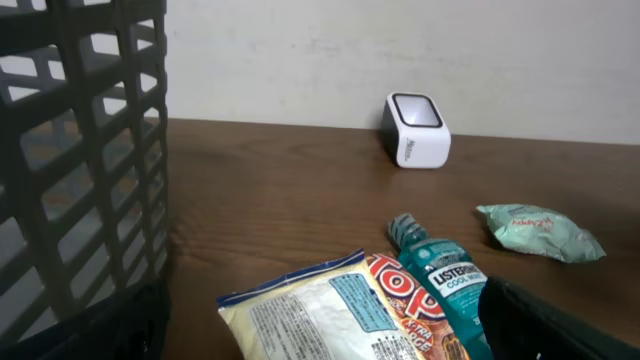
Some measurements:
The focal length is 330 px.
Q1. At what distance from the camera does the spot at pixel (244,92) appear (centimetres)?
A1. approximately 55.9 centimetres

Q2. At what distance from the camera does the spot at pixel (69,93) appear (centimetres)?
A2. approximately 11.8 centimetres

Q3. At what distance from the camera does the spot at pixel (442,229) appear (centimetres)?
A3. approximately 39.0 centimetres

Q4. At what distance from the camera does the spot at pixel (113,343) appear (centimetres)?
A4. approximately 7.4 centimetres

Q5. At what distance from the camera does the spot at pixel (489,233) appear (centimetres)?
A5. approximately 39.6 centimetres

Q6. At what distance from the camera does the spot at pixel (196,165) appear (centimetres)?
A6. approximately 44.5 centimetres

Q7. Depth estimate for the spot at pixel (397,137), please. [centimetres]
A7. approximately 48.8 centimetres

